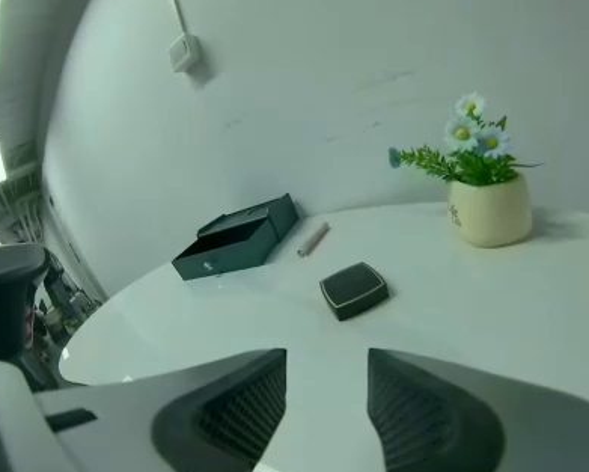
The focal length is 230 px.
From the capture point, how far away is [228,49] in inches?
20.22

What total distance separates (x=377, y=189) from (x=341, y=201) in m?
0.10

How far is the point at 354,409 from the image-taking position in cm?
13.9

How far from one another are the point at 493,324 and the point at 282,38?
65.7 cm

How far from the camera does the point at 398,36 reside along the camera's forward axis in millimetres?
343

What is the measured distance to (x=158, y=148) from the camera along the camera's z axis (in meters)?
0.80

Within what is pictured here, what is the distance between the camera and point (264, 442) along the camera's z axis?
8.5cm

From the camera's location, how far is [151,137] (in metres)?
0.80

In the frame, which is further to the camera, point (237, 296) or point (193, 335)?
point (237, 296)

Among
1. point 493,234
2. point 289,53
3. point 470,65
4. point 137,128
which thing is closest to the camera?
point 493,234

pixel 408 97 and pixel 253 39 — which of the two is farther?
pixel 253 39

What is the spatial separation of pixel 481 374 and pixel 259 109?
2.119 feet

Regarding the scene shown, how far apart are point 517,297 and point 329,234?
0.35 metres

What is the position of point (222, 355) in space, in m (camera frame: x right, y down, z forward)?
(-0.089, 0.140, 0.250)

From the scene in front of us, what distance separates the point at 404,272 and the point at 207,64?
0.73 meters

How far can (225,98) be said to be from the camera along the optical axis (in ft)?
1.92

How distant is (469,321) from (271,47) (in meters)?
0.65

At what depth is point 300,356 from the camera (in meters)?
0.21

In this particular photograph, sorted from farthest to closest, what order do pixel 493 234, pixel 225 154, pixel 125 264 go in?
pixel 125 264 > pixel 225 154 > pixel 493 234

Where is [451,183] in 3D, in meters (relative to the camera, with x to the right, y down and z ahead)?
(0.208, -0.073, 0.258)

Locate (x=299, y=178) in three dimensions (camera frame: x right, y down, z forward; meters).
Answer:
(0.010, -0.151, 0.592)

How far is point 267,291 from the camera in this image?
0.35 meters

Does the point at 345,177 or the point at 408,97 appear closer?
the point at 408,97
